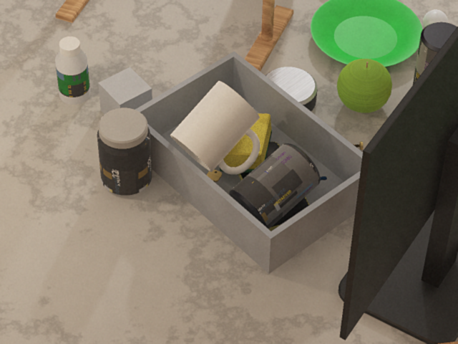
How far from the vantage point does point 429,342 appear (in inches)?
66.77

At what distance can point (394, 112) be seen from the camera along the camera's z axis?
1.33 metres

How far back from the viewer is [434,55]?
1.91m

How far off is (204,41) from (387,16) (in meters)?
0.30

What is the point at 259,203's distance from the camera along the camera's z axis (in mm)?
1762

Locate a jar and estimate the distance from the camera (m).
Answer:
(124, 151), 1.796 m

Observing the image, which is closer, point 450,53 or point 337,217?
point 450,53

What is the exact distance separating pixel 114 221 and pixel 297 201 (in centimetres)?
25.7

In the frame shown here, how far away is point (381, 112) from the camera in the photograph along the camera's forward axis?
1984 millimetres

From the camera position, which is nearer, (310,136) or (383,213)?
(383,213)

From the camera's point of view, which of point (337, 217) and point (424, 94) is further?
point (337, 217)

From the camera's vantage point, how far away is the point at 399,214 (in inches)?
59.25

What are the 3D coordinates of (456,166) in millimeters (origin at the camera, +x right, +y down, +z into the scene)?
(272, -6, 1581)

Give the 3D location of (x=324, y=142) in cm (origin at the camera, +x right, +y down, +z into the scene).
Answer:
(13.6, -4.1, 187.4)

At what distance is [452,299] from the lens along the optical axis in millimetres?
1740

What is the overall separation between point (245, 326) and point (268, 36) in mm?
536

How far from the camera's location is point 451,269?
5.815ft

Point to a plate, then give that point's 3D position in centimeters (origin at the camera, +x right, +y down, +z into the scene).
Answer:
(366, 30), at (21.9, -22.5, 210.0)

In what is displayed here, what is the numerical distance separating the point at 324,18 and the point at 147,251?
21.05 inches
